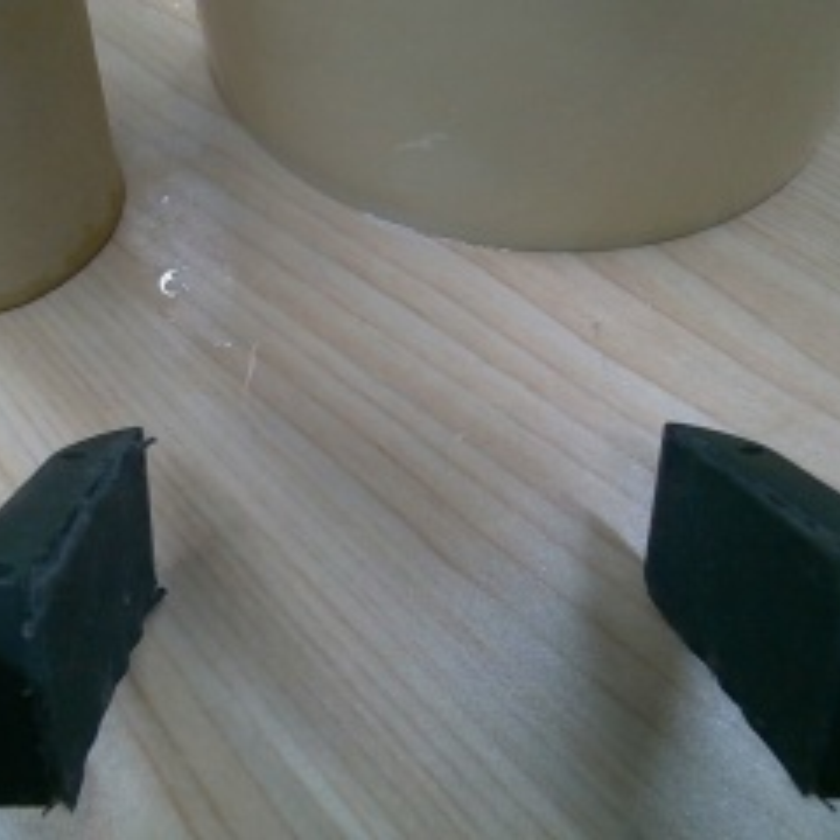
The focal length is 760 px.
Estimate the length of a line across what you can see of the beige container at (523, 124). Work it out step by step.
Actual size ≈ 10.3 cm
Edge pixels: (246, 124), (827, 124)
Size in the image = 827 - 246 = 581 px
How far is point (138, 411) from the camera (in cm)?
11.9
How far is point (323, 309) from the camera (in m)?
0.13
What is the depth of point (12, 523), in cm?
6.9
